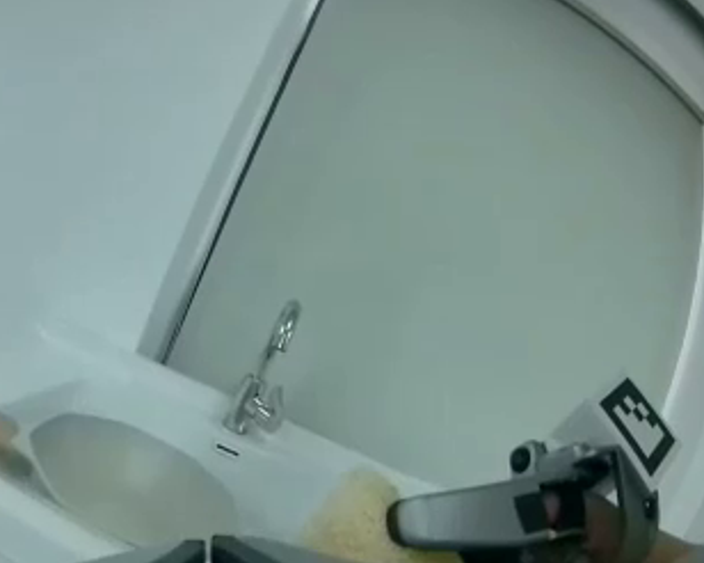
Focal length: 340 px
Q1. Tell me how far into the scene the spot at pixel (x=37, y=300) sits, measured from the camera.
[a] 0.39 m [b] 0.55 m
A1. b

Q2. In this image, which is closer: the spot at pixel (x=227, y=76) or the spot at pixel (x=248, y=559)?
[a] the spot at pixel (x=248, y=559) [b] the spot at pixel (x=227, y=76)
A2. a

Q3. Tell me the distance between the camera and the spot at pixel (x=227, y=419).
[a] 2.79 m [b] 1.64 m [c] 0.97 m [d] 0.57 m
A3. d

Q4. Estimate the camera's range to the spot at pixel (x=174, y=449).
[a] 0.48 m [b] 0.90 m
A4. a

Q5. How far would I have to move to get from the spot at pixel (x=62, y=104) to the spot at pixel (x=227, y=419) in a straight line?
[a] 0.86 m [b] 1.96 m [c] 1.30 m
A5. a

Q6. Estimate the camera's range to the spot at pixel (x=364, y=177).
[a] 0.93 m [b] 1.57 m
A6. a

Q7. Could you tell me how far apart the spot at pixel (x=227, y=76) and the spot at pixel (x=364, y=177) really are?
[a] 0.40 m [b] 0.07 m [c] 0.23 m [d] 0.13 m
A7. a

